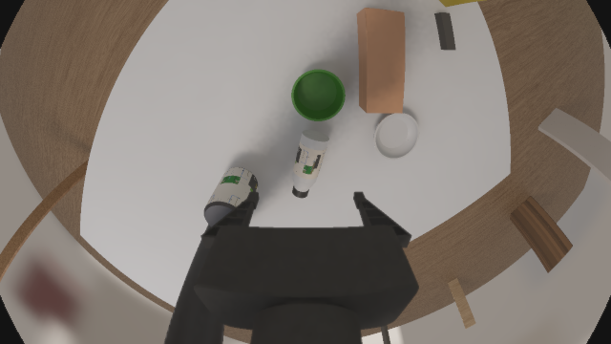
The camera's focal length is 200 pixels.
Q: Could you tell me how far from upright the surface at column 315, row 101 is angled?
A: 90 deg.
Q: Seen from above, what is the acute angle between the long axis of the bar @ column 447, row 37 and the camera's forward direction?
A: 15 deg.
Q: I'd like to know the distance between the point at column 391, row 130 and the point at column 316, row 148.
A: 0.142 m.
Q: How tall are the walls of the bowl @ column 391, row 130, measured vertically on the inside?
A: 0.016 m.
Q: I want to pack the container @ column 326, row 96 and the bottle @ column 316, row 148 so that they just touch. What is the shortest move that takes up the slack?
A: 0.027 m.
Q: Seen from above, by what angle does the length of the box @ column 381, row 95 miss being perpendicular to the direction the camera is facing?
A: 86 deg.
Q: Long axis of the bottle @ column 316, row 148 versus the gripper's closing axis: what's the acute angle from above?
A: 76 deg.
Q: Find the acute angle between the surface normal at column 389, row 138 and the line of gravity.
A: 0 deg.
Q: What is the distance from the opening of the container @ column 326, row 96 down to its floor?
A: 0.035 m.
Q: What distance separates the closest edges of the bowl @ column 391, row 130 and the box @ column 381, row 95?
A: 0.006 m.
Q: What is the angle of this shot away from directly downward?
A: 32 deg.
